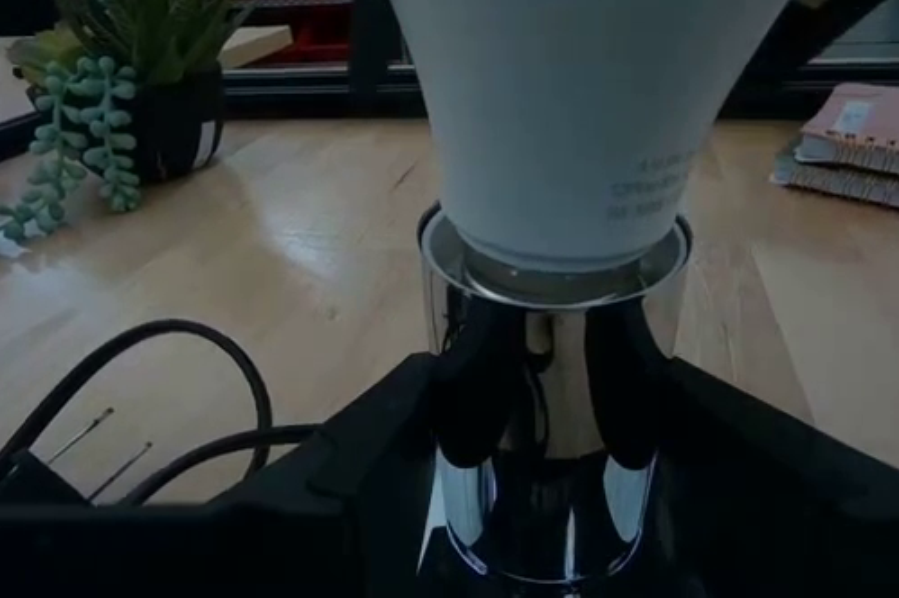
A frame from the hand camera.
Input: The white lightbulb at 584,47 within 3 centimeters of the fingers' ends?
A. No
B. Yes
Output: A. No
